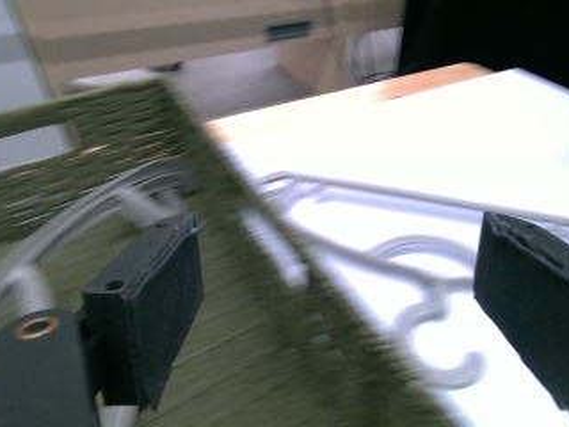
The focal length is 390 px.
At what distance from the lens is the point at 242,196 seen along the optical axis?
0.240 meters

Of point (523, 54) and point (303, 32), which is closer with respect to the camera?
point (523, 54)

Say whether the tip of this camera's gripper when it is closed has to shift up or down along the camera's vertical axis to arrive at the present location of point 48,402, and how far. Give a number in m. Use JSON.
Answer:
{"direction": "down", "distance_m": 0.018}

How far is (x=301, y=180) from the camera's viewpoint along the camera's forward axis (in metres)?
0.393

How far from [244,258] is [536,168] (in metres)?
0.379

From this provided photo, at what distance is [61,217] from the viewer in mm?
303

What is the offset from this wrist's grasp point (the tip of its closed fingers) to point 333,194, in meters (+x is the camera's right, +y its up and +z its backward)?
(0.037, 0.026, -0.289)

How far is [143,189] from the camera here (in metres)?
0.347

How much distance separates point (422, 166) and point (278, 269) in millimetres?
282

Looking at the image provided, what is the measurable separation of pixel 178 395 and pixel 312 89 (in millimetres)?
1897

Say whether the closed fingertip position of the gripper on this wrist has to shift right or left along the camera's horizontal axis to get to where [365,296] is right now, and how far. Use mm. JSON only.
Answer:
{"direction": "right", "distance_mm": 50}

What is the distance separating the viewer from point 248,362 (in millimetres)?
256

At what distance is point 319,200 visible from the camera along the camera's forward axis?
0.393 metres

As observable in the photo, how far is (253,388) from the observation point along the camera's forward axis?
9.58 inches

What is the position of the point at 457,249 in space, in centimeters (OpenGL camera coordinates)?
(15.7, -3.3, -34.3)

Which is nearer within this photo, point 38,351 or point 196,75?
point 38,351

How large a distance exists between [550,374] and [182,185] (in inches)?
13.35

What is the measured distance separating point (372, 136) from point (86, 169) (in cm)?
33.3

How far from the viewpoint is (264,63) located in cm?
221.9

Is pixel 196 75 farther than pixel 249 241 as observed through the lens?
Yes

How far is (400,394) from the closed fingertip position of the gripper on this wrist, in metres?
0.077

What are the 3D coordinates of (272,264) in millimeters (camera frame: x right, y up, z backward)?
(-7, -31, -239)

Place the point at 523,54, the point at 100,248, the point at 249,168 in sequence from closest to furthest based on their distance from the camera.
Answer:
the point at 100,248 → the point at 249,168 → the point at 523,54

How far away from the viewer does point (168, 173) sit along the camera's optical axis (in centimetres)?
35.9

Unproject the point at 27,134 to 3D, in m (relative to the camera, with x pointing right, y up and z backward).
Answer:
(-0.831, 0.257, -1.265)

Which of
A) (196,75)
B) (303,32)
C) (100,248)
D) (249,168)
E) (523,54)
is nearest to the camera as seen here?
(100,248)

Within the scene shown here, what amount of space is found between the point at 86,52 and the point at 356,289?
131.2 cm
